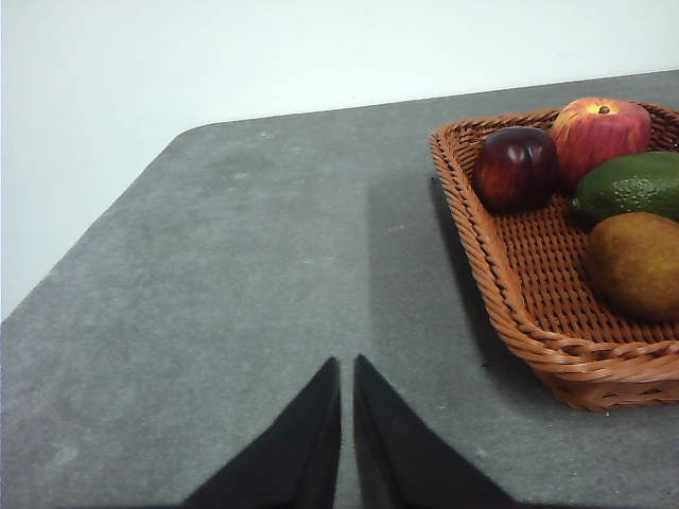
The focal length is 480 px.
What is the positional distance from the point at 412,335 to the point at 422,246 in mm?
100

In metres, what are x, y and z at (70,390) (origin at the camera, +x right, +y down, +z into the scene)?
(-0.167, 0.082, 0.291)

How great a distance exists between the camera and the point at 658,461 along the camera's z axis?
0.212 meters

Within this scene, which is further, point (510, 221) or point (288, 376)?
point (510, 221)

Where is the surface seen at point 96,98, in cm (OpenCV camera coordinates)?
(-36.9, -23.1, 71.0)

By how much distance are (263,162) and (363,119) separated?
0.176 m

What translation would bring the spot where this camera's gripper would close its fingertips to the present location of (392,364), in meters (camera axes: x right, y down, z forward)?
(0.025, 0.034, 0.155)

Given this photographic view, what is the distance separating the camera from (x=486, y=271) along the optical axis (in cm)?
24.7

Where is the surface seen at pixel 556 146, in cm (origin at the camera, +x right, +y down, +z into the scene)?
(15.9, -8.3, 36.8)

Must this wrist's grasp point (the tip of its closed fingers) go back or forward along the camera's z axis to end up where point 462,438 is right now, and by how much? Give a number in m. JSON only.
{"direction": "forward", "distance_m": 0.110}

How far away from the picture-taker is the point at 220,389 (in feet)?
0.912

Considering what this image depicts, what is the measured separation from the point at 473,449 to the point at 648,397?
0.083m

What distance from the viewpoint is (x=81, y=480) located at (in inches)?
9.39

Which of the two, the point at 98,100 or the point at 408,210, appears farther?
the point at 98,100

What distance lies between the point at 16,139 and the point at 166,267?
53.0 cm

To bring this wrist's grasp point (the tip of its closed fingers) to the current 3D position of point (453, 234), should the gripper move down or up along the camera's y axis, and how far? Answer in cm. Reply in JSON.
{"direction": "up", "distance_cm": 4.6}

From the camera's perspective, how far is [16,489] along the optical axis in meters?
0.238

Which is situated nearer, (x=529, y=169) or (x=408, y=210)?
(x=529, y=169)

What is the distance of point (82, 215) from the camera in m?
0.805

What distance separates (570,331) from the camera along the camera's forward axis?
0.269 metres

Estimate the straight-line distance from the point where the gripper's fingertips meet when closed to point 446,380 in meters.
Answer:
0.155

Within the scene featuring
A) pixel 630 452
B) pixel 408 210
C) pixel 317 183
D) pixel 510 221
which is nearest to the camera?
pixel 630 452

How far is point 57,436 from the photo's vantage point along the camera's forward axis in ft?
0.864

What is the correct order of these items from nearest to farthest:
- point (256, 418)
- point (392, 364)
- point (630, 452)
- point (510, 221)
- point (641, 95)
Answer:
point (630, 452), point (256, 418), point (392, 364), point (510, 221), point (641, 95)

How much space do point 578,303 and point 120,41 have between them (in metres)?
0.675

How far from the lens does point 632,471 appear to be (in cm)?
21.0

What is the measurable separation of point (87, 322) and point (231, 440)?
0.167 metres
